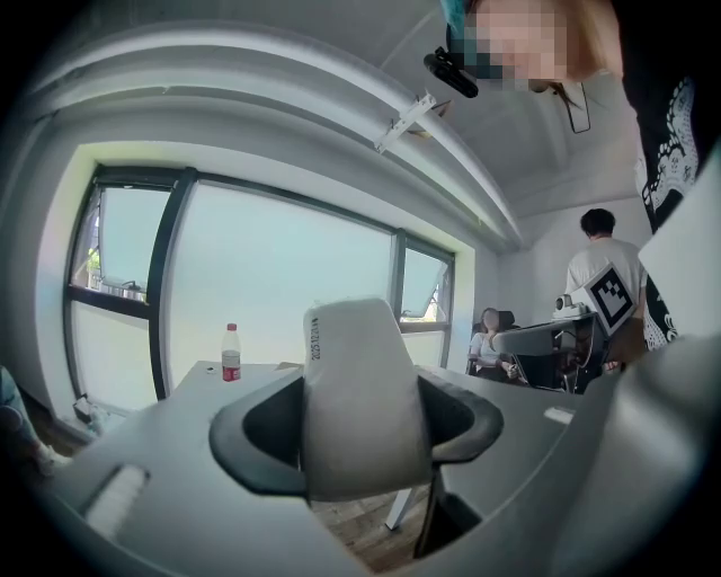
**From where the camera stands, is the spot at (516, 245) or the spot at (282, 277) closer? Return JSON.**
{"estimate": "spot at (282, 277)"}

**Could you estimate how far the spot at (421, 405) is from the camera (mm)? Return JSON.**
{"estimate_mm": 77}

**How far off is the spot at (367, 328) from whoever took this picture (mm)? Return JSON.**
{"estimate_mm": 100}

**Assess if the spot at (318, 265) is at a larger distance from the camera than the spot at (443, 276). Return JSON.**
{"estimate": false}

